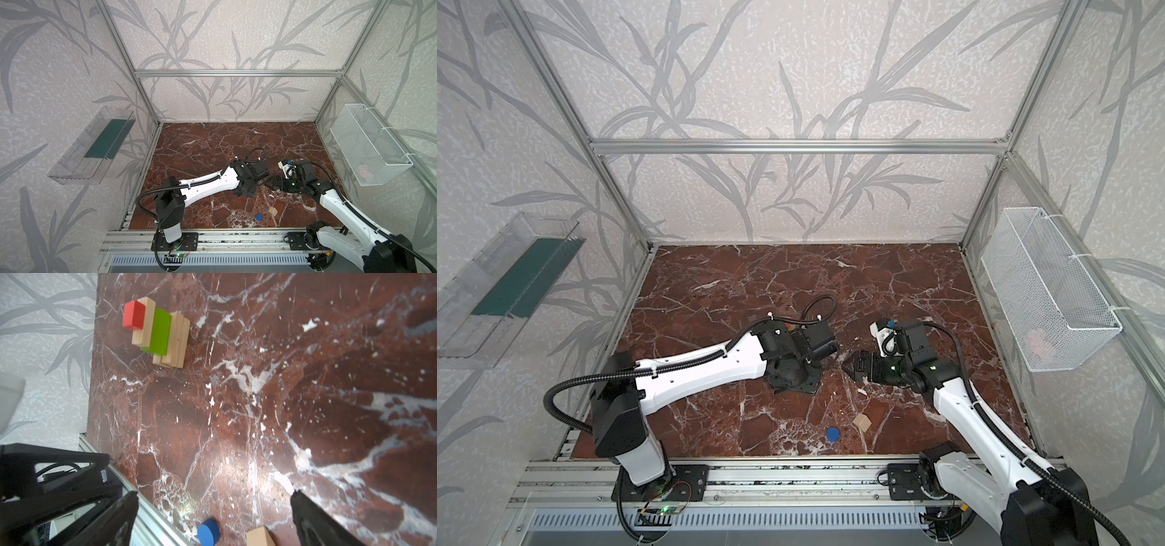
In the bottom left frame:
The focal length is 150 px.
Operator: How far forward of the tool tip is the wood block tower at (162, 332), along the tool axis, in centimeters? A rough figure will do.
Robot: About 21 cm along the axis.
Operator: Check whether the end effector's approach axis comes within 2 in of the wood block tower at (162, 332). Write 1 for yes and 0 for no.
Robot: 0
